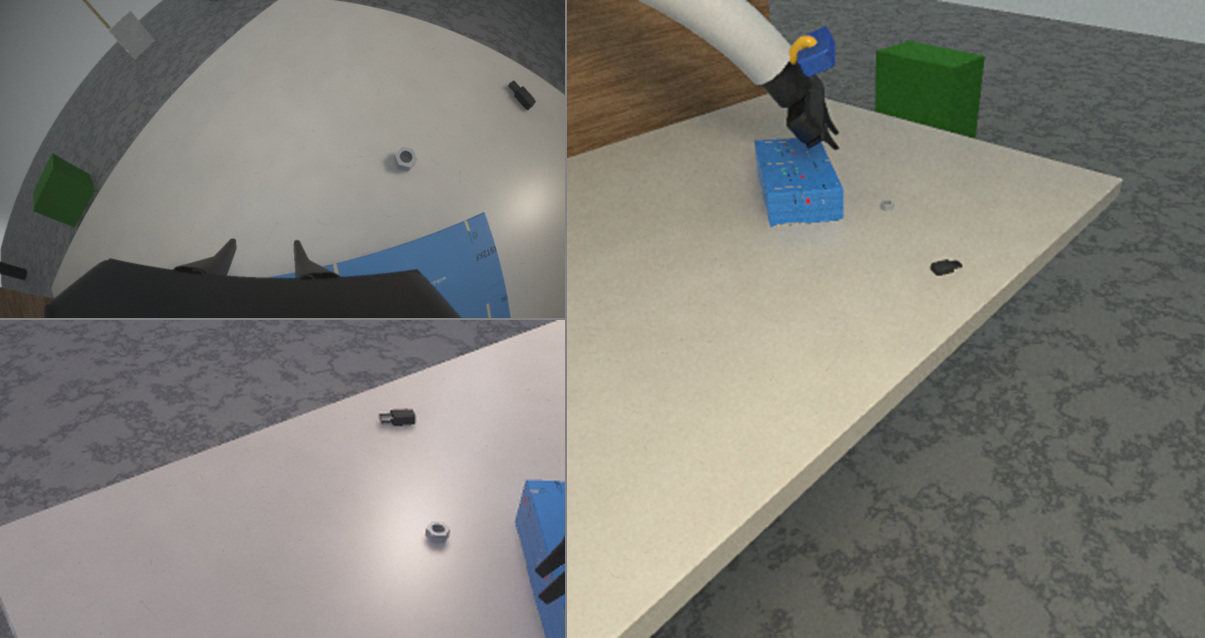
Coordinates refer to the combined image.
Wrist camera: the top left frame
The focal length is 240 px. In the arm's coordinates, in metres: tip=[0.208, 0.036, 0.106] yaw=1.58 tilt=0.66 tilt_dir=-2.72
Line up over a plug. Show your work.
Plug: at (522, 95)
Going straight down, the gripper lands at: (292, 255)
Error right in the picture ≈ 0.244 m
Error up in the picture ≈ 0.118 m
Picture right, in the arm's axes = (cos(yaw), sin(yaw)) = (cos(1.58), sin(1.58)) = (-0.009, 1.000)
Picture up, in the arm's axes = (-sin(yaw), cos(yaw)) = (-1.000, -0.009)
Move = error right × picture right + error up × picture up = 0.244 × (-0.009, 1.000) + 0.118 × (-1.000, -0.009) = (-0.120, 0.243) m
Goal = tip + move = (0.208, 0.036) + (-0.120, 0.243) = (0.088, 0.279) m
Distance to move = √((-0.120)² + 0.243²) = 0.271 m
Lined up before moving (within 0.02 m)? 0.271 ≥ 0.02, so no
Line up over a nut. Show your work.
Nut: at (405, 153)
Going straight down, the gripper lands at: (292, 255)
Error right in the picture ≈ 0.094 m
Error up in the picture ≈ 0.071 m
Picture right, in the arm's axes = (cos(yaw), sin(yaw)) = (cos(1.58), sin(1.58)) = (-0.009, 1.000)
Picture up, in the arm's axes = (-sin(yaw), cos(yaw)) = (-1.000, -0.009)
Move = error right × picture right + error up × picture up = 0.094 × (-0.009, 1.000) + 0.071 × (-1.000, -0.009) = (-0.072, 0.093) m
Goal = tip + move = (0.208, 0.036) + (-0.072, 0.093) = (0.136, 0.129) m
Distance to move = √((-0.072)² + 0.093²) = 0.118 m
Lined up before moving (within 0.02 m)? 0.118 ≥ 0.02, so no
